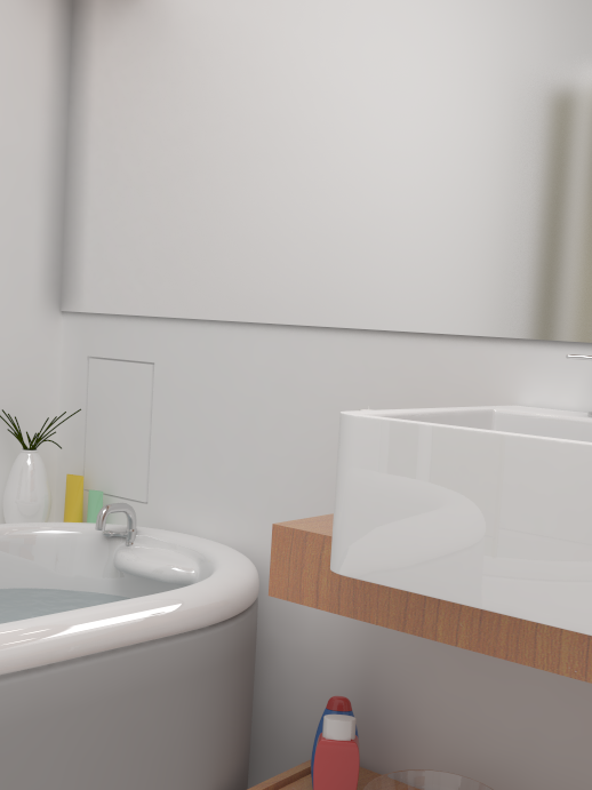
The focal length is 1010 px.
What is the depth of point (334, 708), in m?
1.890
